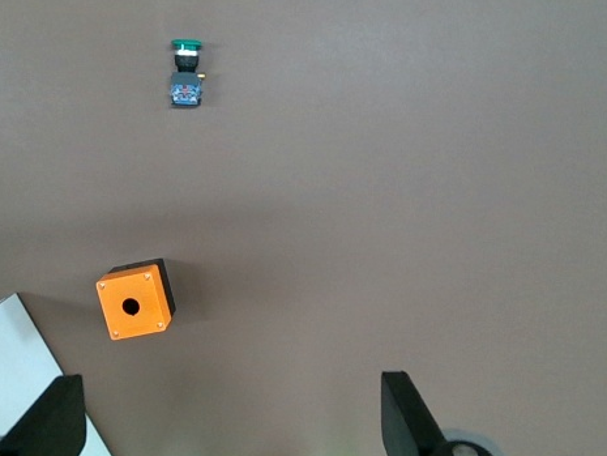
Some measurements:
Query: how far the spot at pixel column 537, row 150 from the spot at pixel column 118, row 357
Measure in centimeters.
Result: 62.0 cm
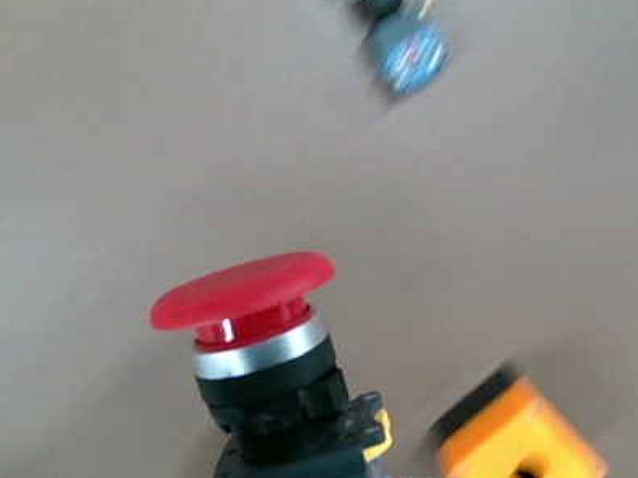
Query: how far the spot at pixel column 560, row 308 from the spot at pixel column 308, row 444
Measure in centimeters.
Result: 34.4 cm
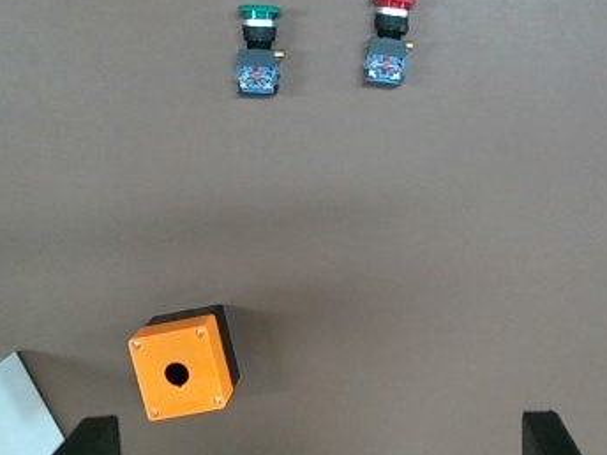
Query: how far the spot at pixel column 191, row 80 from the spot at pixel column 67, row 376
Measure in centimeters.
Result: 31.7 cm
